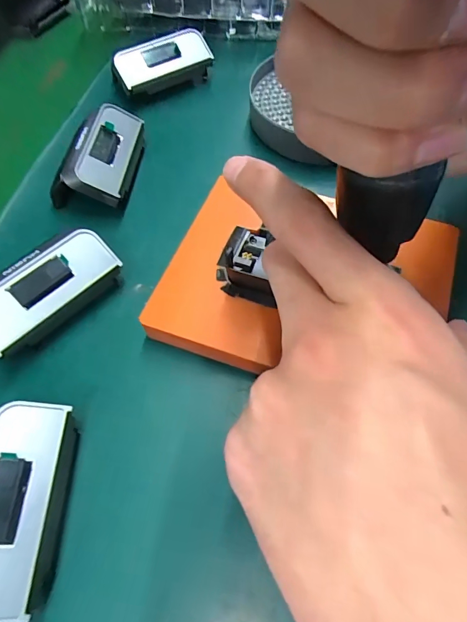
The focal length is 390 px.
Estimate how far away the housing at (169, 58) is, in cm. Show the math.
Endpoints: (114, 78), (210, 49)
Actual size ≈ 8.0 cm
Size in the image = sqrt((210 - 114)^2 + (78 - 49)^2) = 100 px
Distance = focal length * actual size / size in the image = 390 * 8.0 / 100 = 31.2 cm
